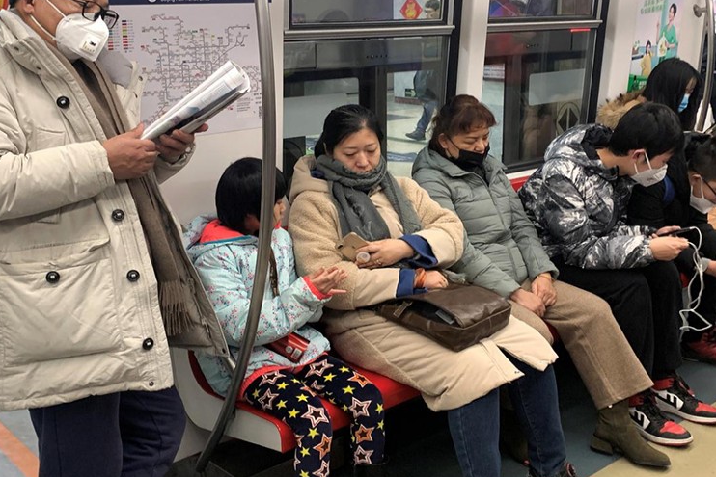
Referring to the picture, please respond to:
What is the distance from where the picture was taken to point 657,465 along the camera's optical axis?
306cm

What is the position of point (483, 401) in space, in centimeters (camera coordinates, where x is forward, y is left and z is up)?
(258, -40, -51)

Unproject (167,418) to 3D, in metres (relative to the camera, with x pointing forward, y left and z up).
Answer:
(2.17, 0.51, -0.48)

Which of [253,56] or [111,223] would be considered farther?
[253,56]

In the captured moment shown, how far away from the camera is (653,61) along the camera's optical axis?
5.26m

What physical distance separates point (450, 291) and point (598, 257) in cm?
90

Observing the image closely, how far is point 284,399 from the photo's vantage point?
2.49 meters

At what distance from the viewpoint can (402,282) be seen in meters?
2.78

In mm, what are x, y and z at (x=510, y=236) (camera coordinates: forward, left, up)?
(3429, -644, 8)

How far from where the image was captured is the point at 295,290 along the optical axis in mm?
2512

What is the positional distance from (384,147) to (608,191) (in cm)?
109

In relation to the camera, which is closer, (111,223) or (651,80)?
(111,223)

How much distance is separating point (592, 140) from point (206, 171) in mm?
1660

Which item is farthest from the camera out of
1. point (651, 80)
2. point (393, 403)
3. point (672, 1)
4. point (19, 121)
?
point (672, 1)

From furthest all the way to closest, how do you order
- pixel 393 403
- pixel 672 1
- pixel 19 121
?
pixel 672 1, pixel 393 403, pixel 19 121

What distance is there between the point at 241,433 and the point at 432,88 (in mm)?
2189

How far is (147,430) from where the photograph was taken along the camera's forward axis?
2154mm

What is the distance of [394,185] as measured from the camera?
3082mm

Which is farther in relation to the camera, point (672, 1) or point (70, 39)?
point (672, 1)

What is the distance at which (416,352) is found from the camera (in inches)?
105

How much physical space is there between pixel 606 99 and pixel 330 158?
2715 mm

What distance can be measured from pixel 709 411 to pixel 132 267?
261cm

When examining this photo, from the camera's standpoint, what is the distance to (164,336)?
6.32 feet
